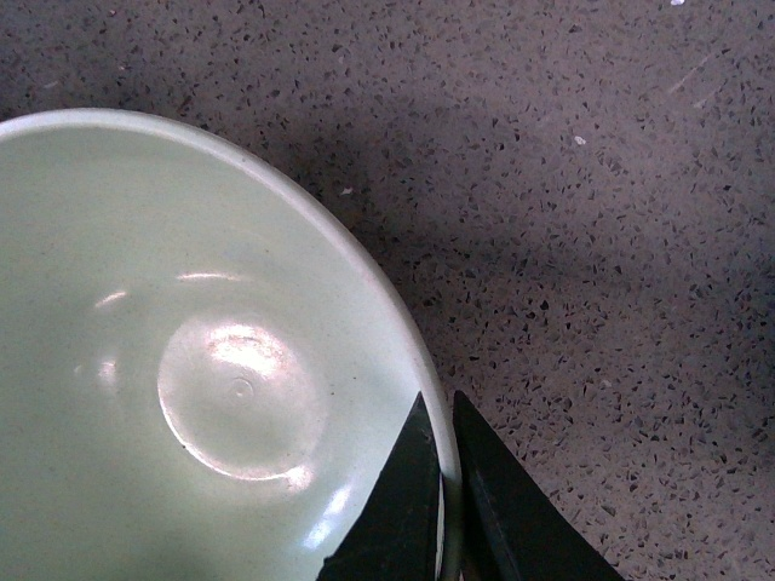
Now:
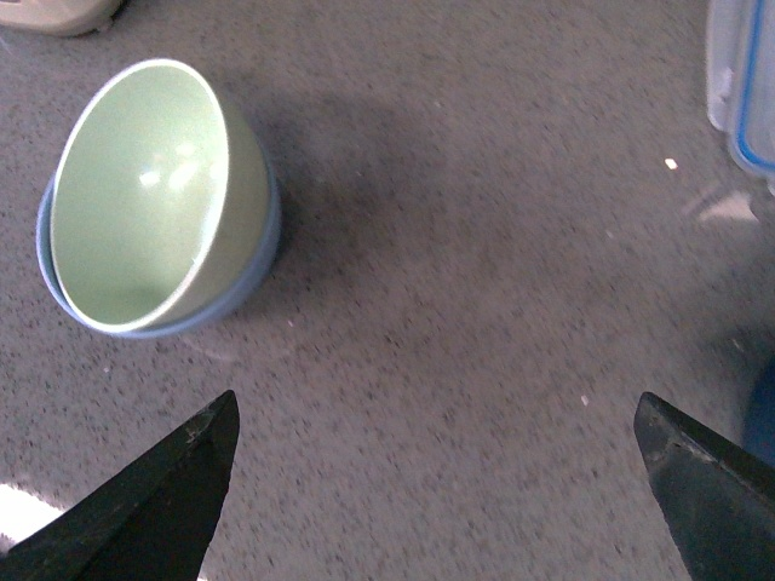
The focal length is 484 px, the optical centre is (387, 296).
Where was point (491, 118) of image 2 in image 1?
out of view
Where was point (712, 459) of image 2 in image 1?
on the gripper
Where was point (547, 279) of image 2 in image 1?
[480, 233]
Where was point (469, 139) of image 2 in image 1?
out of view
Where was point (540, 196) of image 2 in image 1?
[455, 80]
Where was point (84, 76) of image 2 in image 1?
out of view
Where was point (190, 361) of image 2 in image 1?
out of view
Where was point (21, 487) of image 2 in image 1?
out of view
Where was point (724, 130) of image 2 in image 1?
out of view
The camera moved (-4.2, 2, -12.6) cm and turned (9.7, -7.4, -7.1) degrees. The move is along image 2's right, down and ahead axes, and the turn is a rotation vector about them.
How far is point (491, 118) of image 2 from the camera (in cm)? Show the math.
Match in image 1: out of view, so can't triangulate
Depth ≈ 30.4 cm
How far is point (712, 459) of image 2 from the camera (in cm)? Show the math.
Match in image 1: it moves with the camera, so can't triangulate
Depth ≈ 7.8 cm
